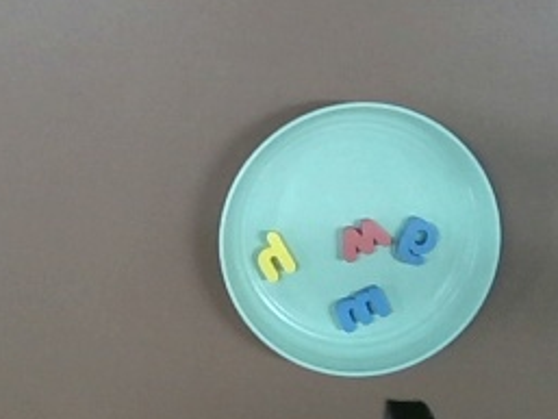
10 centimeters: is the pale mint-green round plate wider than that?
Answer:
yes
